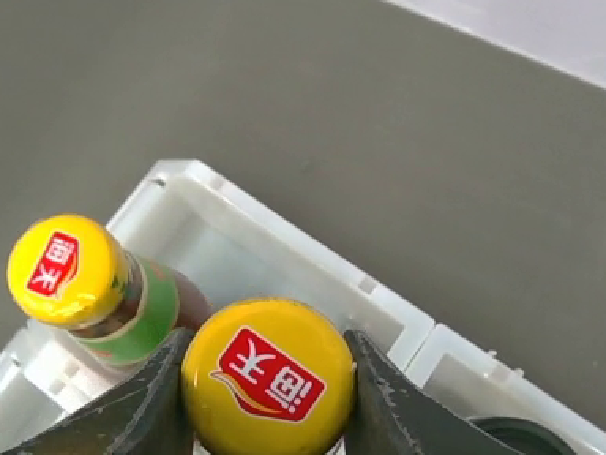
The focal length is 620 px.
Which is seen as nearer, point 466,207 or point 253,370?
point 253,370

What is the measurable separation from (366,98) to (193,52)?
12.1 centimetres

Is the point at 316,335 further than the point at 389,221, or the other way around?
the point at 389,221

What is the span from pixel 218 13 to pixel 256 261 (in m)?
0.180

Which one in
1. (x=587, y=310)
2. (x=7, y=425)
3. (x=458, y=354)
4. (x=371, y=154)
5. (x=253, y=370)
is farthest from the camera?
(x=371, y=154)

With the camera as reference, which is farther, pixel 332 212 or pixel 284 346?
pixel 332 212

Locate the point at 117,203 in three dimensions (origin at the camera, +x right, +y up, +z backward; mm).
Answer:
(-117, 15, -390)

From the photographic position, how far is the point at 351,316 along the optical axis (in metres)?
0.329

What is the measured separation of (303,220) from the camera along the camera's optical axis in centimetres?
38.2

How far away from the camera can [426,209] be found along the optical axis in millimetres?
381

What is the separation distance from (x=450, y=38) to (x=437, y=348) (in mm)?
230

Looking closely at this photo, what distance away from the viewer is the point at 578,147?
1.278ft

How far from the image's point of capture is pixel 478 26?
0.410 m

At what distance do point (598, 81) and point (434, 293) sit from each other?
175 millimetres

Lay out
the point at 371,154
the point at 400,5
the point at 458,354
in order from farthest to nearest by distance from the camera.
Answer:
1. the point at 400,5
2. the point at 371,154
3. the point at 458,354

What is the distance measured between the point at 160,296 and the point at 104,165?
0.683 ft

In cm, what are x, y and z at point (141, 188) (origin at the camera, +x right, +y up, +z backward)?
(-9.3, 2.2, -35.5)

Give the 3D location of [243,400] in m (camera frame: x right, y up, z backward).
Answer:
(-0.011, -0.031, -0.110)

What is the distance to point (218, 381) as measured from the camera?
0.111 metres

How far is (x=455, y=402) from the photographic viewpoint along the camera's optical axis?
11.54 inches

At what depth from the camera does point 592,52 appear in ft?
1.256

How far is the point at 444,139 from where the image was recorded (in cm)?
39.5

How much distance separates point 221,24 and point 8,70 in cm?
15.0
